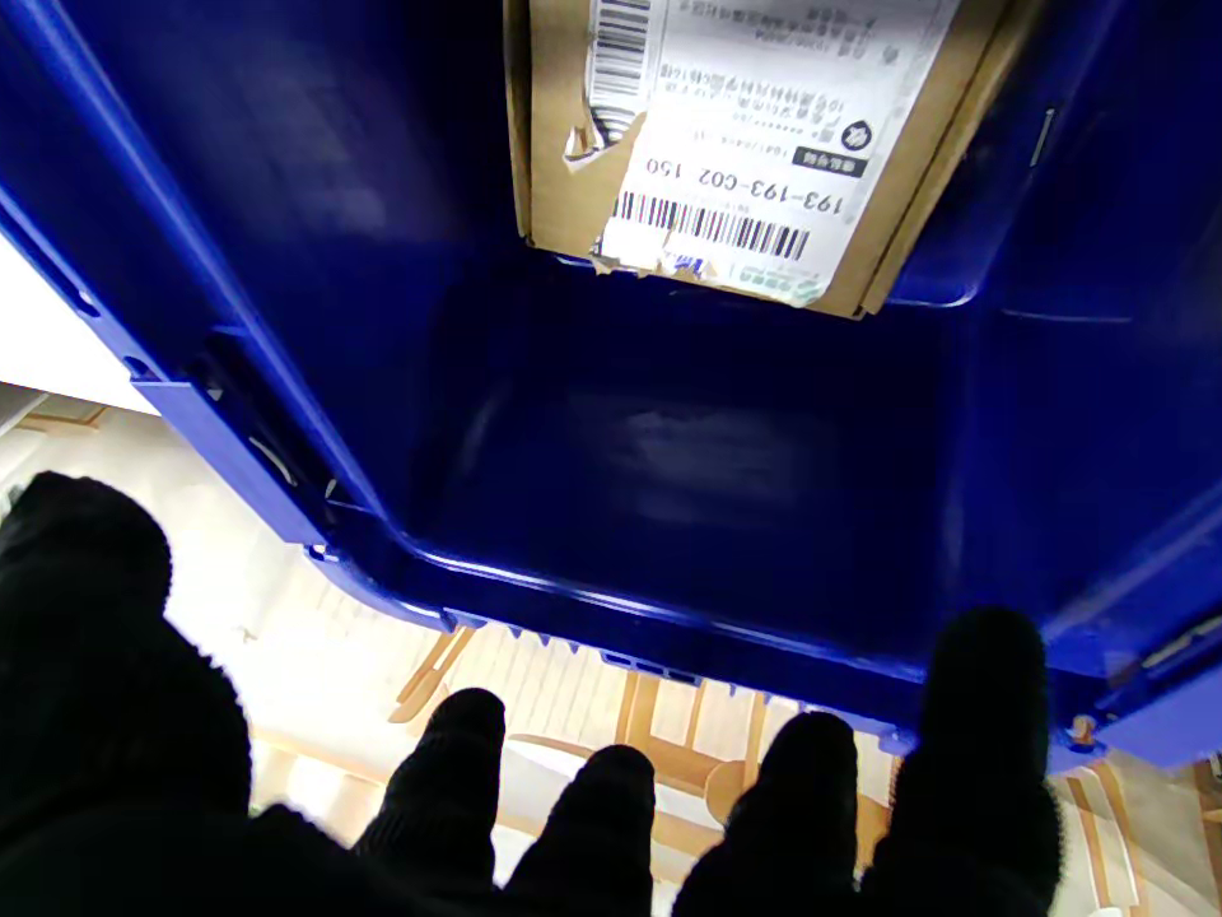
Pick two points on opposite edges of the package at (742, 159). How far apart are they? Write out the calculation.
True size ≈ 11.3 cm
Opposite edges: (512, 159), (959, 159)
Apparent size = 959 - 512 = 447 px
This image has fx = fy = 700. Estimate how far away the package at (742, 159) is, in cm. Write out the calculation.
Depth = focal length × true size / apparent size = 700 × 11.3 / 447 = 17.7 cm
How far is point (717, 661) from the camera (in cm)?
18.8
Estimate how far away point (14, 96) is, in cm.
9.3
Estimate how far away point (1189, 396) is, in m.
0.114
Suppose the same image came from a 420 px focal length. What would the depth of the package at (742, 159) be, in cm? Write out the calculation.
Depth = focal length × true size / apparent size = 420 × 11.3 / 447 = 10.6 cm
